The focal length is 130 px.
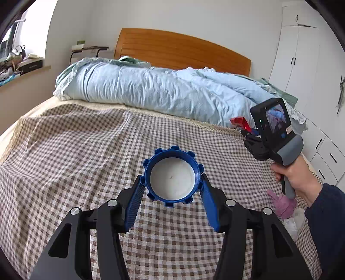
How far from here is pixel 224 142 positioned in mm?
442

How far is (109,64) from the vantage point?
0.52 meters

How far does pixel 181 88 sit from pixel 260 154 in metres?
0.38

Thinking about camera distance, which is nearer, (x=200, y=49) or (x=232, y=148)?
(x=232, y=148)

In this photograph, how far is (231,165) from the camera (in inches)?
14.55

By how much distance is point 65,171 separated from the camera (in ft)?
0.65

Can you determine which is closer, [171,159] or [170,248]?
[171,159]

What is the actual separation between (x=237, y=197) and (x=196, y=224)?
5.55 inches

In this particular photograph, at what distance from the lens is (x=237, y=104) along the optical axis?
465 mm

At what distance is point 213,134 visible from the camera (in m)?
0.46

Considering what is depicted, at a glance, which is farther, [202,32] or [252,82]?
[202,32]

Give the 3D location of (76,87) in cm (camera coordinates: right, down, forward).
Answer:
(-43.0, -26.1, 44.8)

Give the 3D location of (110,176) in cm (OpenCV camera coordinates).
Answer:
(-11.6, 6.1, 22.9)

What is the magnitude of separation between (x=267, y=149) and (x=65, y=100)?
0.79 m

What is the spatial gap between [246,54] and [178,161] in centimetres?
200.9

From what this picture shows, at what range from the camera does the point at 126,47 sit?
1.22m

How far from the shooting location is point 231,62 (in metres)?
1.35
